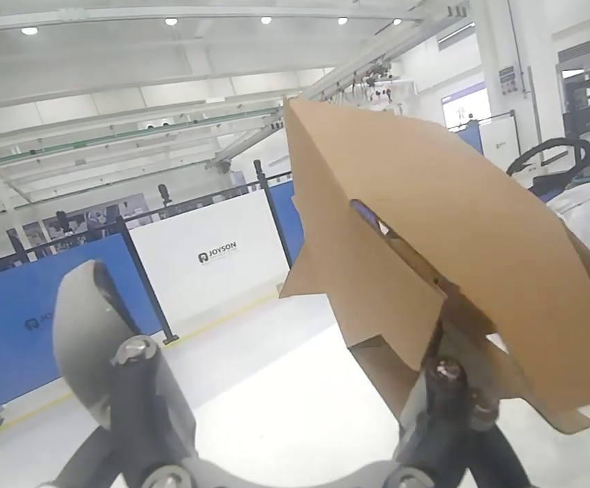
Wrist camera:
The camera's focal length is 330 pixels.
(1) Using depth, how far is the point at (404, 92) from the point at (218, 297)? Answer in m.
Solution: 5.55 m
(2) Checking: how far is the point at (373, 67) from my camera right now? Answer in m.
Solution: 6.41 m
(3) What distance is the point at (372, 28) from the camera at? Answer in m.
Solution: 6.53 m
(4) Which is closer to the camera if you compare the point at (167, 355) and the point at (404, 92)?
Solution: the point at (167, 355)
